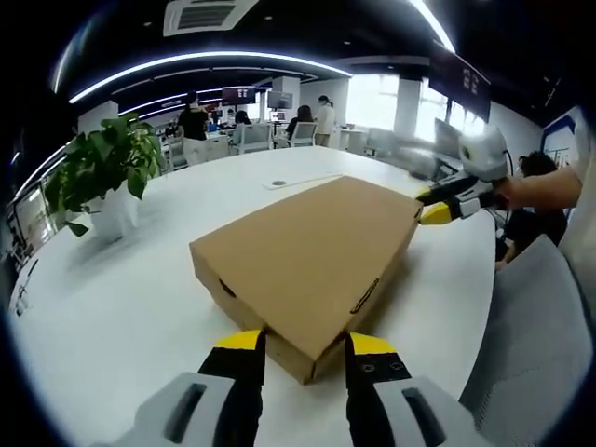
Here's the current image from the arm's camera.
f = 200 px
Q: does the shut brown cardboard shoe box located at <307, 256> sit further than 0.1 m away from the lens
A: yes
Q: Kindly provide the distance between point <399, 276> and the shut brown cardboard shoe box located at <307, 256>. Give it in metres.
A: 0.2 m
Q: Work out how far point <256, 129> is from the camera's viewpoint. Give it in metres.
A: 2.3 m
